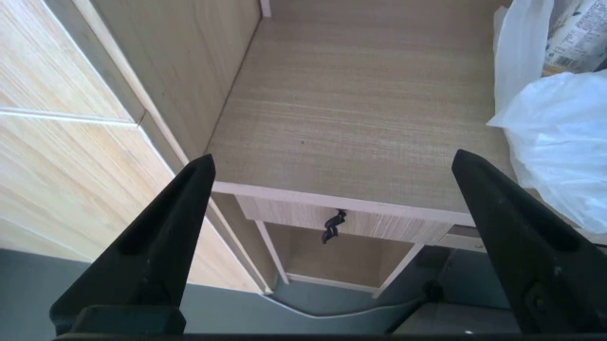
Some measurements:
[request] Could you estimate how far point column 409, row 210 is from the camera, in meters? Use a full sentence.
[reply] The camera sees point column 409, row 210 at a depth of 0.320m.
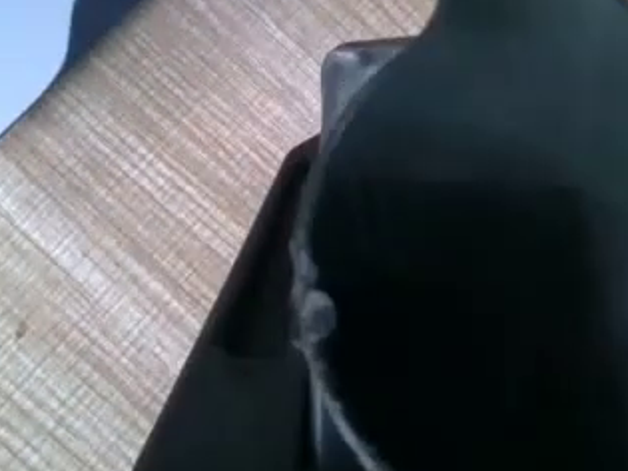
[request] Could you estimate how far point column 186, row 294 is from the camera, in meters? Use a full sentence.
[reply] The camera sees point column 186, row 294 at a depth of 0.161m.
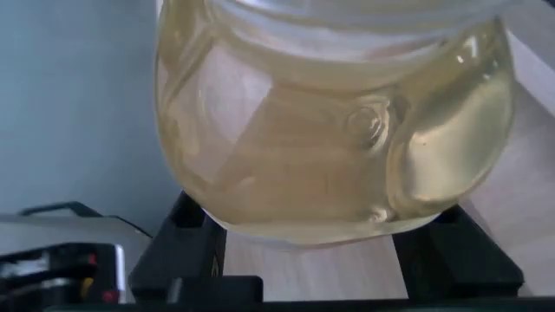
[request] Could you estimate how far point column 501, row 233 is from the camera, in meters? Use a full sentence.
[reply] The camera sees point column 501, row 233 at a depth of 0.432m.
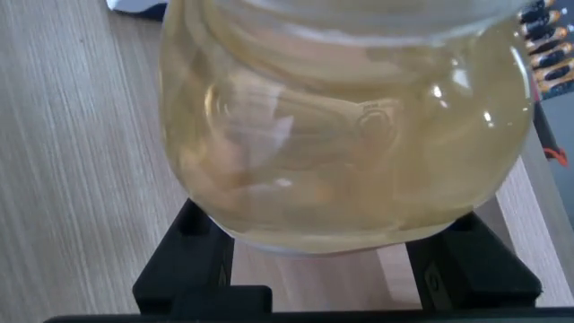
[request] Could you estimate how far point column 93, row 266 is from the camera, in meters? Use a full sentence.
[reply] The camera sees point column 93, row 266 at a depth of 0.236m.
